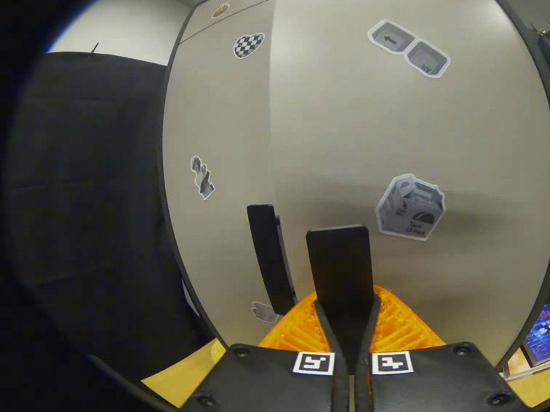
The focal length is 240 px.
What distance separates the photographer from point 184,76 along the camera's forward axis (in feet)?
1.012

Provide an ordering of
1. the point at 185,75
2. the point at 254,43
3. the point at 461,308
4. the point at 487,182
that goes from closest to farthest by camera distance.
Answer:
the point at 487,182, the point at 461,308, the point at 254,43, the point at 185,75

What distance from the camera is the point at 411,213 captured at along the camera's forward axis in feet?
0.500

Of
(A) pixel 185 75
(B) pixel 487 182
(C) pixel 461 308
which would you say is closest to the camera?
(B) pixel 487 182

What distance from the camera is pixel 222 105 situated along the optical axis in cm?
26.3

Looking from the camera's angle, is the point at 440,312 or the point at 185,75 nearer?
the point at 440,312

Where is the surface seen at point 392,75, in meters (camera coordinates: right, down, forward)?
(0.082, -0.115, 0.134)

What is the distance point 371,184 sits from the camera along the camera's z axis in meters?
0.163

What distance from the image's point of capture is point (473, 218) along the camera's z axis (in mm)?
129

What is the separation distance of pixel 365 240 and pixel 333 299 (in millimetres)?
43

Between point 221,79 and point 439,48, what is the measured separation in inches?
10.12

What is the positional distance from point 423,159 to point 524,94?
0.118m

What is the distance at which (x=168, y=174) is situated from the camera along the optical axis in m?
0.344

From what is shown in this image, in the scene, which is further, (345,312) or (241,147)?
(241,147)

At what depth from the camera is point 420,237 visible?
0.502 feet

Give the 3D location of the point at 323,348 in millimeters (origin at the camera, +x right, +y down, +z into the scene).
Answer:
(14, 68, 79)

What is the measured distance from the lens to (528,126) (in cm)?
8.5

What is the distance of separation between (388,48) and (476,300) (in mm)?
272

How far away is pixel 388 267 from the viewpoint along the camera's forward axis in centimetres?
17.1

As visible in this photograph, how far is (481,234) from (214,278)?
342 mm

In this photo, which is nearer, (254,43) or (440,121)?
(440,121)

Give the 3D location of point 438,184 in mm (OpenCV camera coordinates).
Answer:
(118, -16, 138)

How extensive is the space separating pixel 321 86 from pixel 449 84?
10.5 cm
